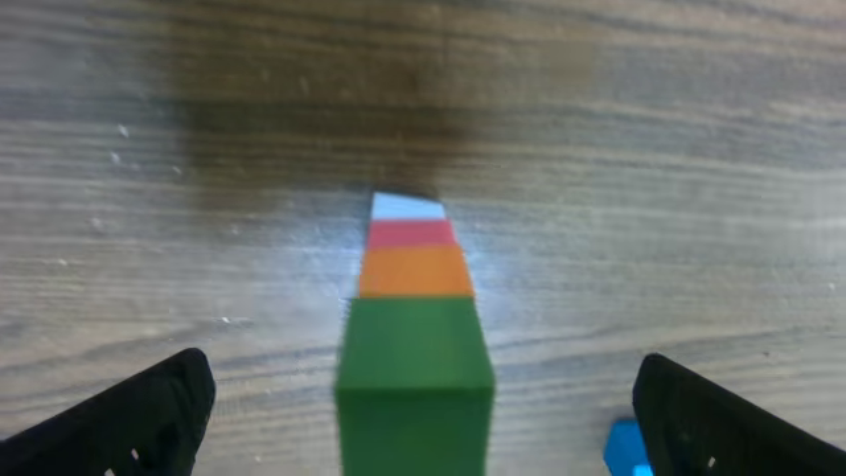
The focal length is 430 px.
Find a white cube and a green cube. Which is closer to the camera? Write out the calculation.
White cube: at (407, 206), depth ~ 16.1 cm
Green cube: at (414, 370), depth ~ 7.1 cm
Depths: 7.1 < 16.1
Closer: green cube
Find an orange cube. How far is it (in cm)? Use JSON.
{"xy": [417, 270], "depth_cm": 10.1}
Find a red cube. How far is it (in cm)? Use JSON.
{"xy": [411, 234], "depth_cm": 12.1}
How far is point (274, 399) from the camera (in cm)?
19.9
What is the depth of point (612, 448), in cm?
21.4
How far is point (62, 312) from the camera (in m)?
0.176
